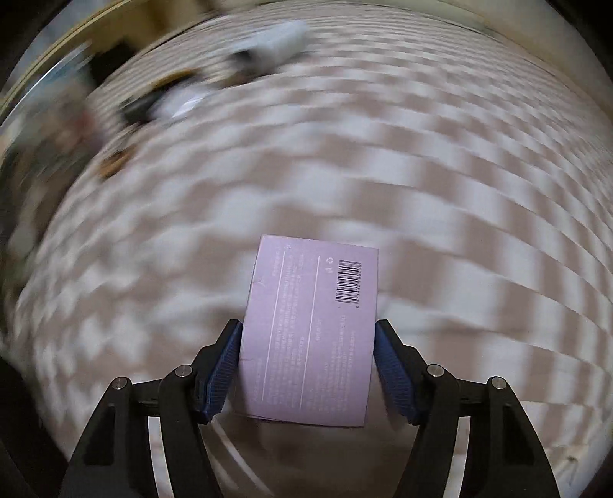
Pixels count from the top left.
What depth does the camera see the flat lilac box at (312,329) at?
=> 10.9 cm
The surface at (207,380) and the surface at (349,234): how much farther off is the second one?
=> 6.4 cm
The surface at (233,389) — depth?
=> 9.9 cm
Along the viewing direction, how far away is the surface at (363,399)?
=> 9.5 cm
